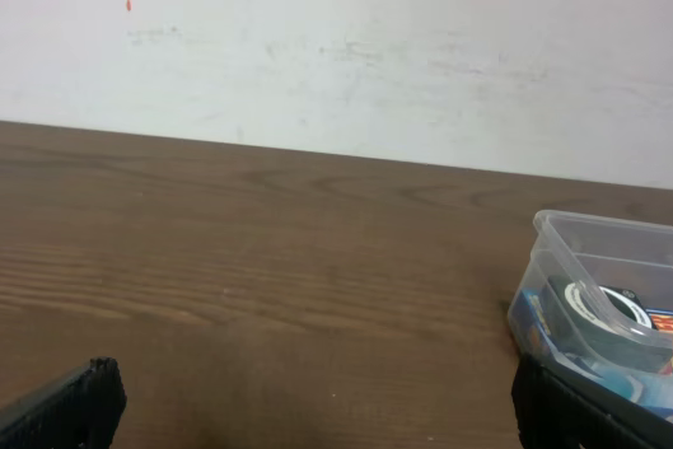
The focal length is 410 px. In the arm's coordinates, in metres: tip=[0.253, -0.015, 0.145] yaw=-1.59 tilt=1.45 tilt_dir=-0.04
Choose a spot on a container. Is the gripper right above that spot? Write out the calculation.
Container: pixel (612, 309)
Where the gripper would land: below the image
Error right in the image: about 0.188 m
Error up in the image: about 0.114 m
Image right, in the arm's axes = (cos(yaw), sin(yaw)) = (cos(-1.59), sin(-1.59)) = (-0.019, -1.000)
Image up, in the arm's axes = (-sin(yaw), cos(yaw)) = (1.000, -0.019)
Move = error right * image right + error up * image up = 0.188 * (-0.019, -1.000) + 0.114 * (1.000, -0.019) = (0.110, -0.190) m
Goal = tip + move = (0.253, -0.015) + (0.110, -0.190) = (0.363, -0.205) m
Length of the move = sqrt(0.110^2 + (-0.190)^2) = 0.220 m
Lined up (within 0.02 m)? 0.220 >= 0.02, so no
